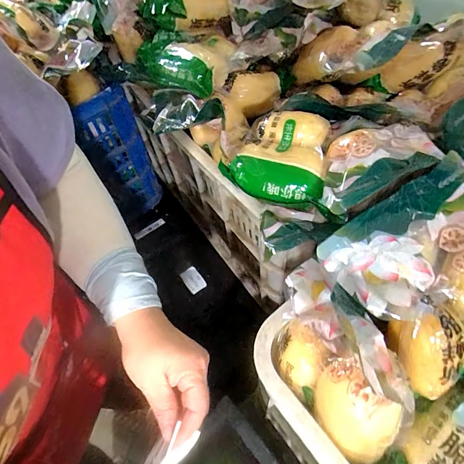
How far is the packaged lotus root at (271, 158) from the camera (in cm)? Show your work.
Endpoints: (225, 165), (324, 165)
Actual size ≈ 12.6 cm
Size in the image = 324 - 225 = 99 px
Focal length ≈ 330 px
Distance = focal length · actual size / size in the image = 330 · 12.6 / 99 = 42.0 cm
